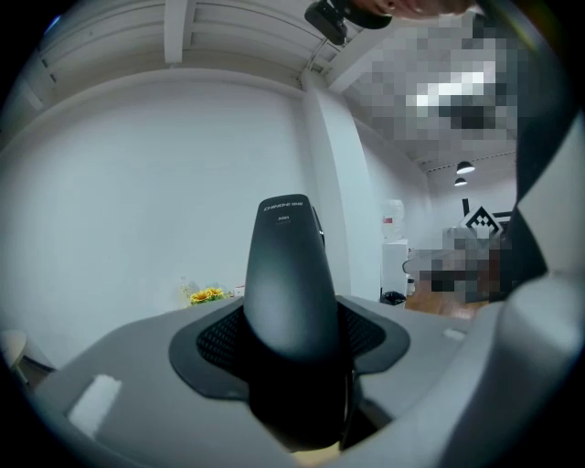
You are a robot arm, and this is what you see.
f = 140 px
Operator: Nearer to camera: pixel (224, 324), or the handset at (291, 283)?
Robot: pixel (224, 324)
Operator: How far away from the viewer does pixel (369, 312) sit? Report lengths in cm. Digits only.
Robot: 7.4
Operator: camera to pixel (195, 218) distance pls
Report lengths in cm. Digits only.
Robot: 70.6
